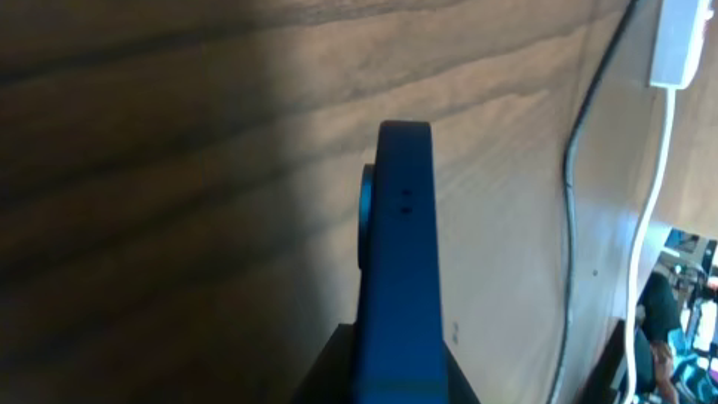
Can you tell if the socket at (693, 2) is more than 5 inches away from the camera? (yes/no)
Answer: Yes.
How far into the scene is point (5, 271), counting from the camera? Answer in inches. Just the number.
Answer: 2.7
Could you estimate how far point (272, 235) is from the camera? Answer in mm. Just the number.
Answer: 103
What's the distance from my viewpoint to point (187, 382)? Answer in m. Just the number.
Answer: 0.096
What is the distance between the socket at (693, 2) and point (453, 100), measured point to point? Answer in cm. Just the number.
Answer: 28.2
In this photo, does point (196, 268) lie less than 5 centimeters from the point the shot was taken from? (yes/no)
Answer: No.
